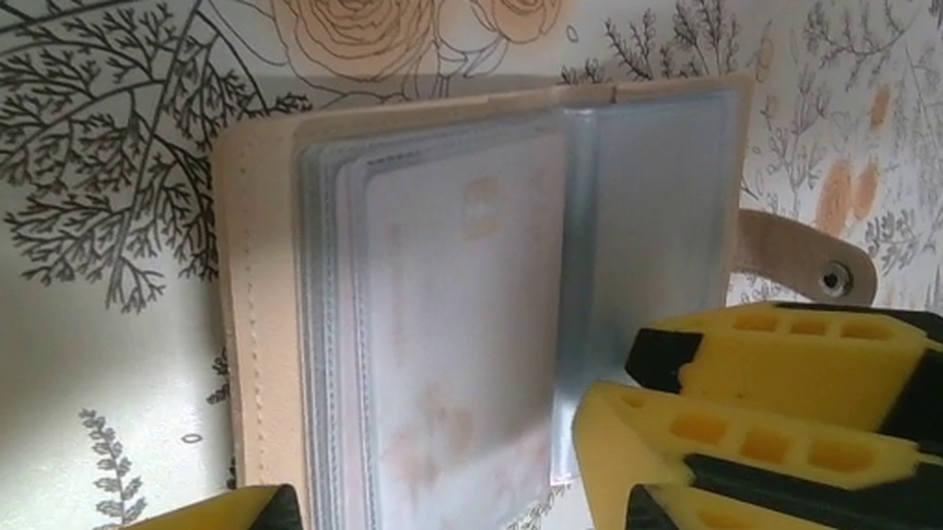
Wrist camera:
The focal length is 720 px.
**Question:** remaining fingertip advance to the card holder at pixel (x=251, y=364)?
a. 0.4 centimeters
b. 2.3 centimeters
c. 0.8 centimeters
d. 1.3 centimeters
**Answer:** b

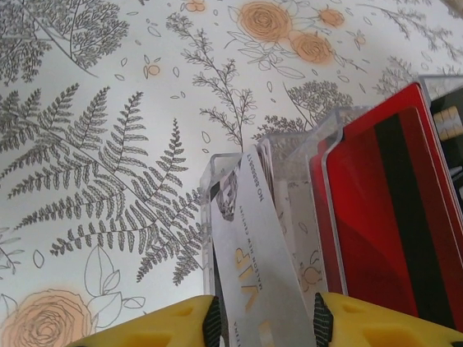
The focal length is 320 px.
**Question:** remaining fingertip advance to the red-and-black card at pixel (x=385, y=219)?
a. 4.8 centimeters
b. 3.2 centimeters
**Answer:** b

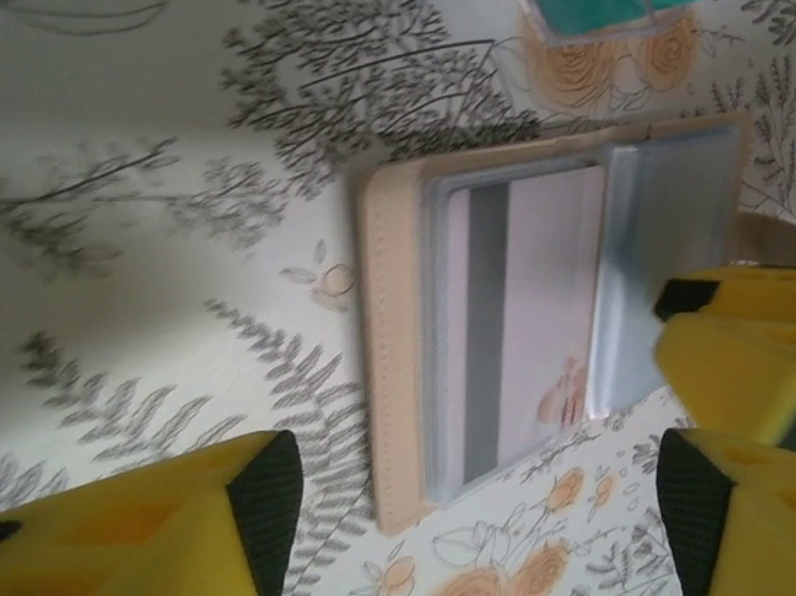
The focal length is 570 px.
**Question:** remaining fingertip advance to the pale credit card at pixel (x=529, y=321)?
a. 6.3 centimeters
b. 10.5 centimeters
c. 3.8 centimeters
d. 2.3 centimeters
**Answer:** a

